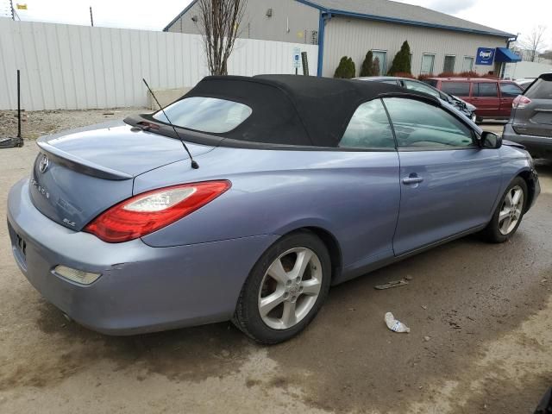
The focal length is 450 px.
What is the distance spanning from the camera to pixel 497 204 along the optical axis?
4.16 metres

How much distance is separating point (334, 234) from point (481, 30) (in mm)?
31308

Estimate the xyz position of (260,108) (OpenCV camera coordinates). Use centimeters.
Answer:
(-9, -62, 283)

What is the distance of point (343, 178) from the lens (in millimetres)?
2744

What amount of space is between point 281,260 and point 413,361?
37.9 inches

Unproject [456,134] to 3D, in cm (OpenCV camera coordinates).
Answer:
(151, -61, 378)

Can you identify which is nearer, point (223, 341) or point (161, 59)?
point (223, 341)

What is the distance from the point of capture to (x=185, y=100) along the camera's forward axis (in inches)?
137

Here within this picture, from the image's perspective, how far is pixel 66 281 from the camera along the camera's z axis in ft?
6.90

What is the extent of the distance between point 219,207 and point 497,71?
3480 cm

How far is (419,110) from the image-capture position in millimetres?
3557

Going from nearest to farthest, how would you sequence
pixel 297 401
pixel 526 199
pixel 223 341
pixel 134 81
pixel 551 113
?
1. pixel 297 401
2. pixel 223 341
3. pixel 526 199
4. pixel 551 113
5. pixel 134 81

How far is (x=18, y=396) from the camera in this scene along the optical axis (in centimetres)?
223

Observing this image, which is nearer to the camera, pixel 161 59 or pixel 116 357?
pixel 116 357

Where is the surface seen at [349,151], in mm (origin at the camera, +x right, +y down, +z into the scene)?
(469, -354, 2879)

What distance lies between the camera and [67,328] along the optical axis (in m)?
2.79

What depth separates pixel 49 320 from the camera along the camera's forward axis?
9.37 feet

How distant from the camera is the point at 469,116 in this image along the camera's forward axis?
39.2 feet

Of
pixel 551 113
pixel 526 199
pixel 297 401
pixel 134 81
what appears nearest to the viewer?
pixel 297 401

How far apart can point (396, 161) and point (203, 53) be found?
13.3 metres

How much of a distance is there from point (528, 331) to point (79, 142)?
3.08 meters

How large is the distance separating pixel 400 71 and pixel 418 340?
76.2 ft

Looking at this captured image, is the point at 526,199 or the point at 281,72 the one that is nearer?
the point at 526,199
